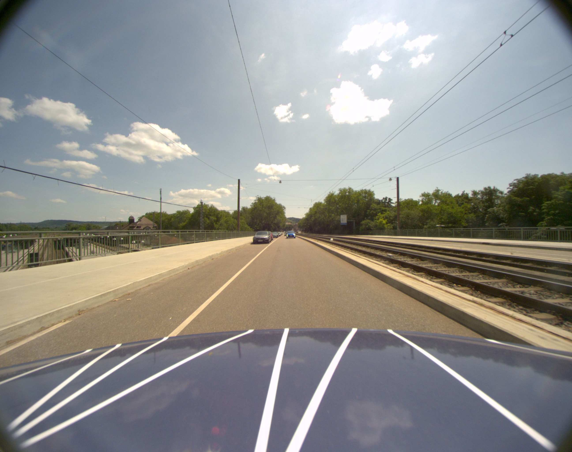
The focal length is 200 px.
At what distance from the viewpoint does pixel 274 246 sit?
18.9 m

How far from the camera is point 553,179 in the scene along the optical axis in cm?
3781

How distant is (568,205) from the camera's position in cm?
2948

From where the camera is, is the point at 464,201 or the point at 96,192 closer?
the point at 96,192

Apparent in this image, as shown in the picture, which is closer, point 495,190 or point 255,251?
point 255,251

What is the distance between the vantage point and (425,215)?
45089mm

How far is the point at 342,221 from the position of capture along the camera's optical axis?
6355cm

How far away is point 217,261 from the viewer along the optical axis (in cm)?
1074

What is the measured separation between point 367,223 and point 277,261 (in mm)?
49442

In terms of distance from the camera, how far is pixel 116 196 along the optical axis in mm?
10762

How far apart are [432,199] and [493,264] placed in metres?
49.4

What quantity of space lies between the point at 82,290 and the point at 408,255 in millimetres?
12209

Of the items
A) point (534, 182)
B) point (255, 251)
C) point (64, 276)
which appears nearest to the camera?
point (64, 276)

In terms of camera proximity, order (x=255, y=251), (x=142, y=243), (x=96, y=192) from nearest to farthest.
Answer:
(x=96, y=192) → (x=142, y=243) → (x=255, y=251)

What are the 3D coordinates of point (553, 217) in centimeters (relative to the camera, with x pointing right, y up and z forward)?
(4071, 163, 3066)

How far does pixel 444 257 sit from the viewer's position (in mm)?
8929

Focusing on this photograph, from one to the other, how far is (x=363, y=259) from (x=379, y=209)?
51663mm

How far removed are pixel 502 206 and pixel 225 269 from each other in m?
72.0

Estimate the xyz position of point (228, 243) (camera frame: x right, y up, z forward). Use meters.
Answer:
(-5.96, -1.55, 20.24)

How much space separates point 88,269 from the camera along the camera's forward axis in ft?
24.3

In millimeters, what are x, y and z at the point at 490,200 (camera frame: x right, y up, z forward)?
(51129, 6872, 50591)

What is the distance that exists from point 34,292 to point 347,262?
9.46 m

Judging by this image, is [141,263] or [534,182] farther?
[534,182]
